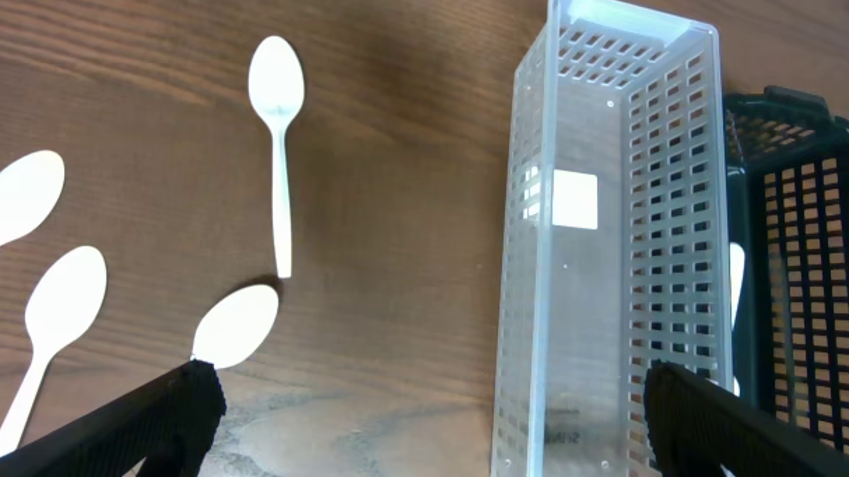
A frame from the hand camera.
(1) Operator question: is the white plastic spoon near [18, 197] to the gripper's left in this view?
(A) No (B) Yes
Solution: B
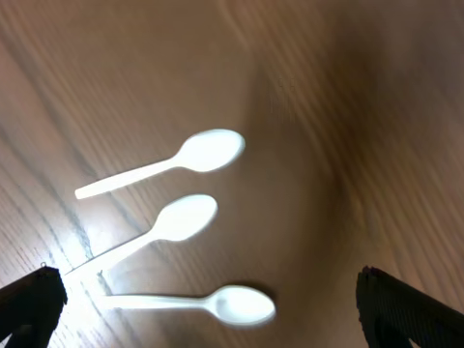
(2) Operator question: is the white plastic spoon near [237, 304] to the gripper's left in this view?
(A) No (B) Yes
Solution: A
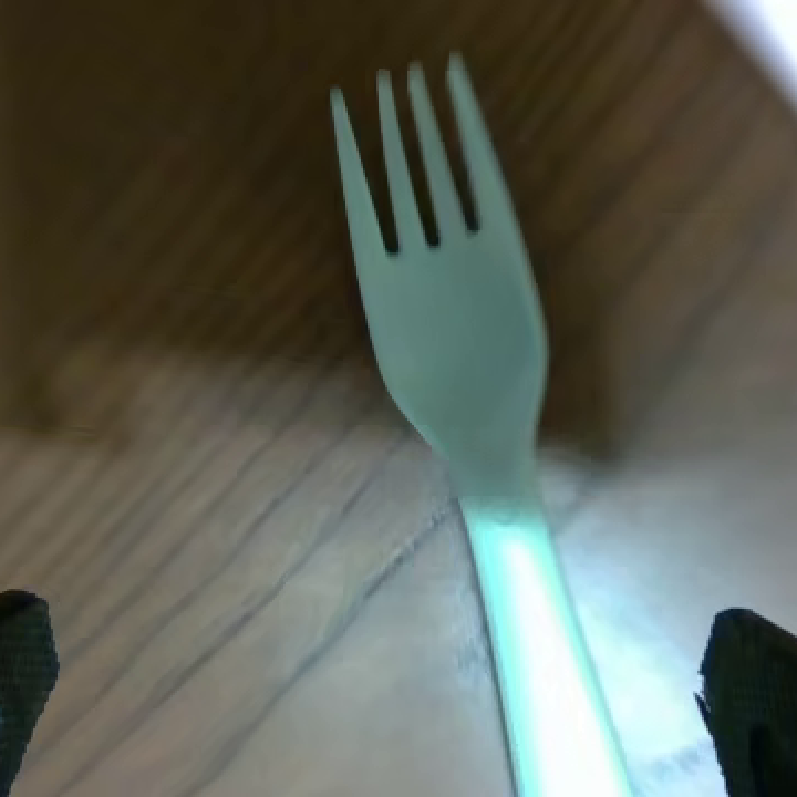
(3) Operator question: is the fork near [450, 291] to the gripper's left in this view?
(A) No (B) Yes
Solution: A
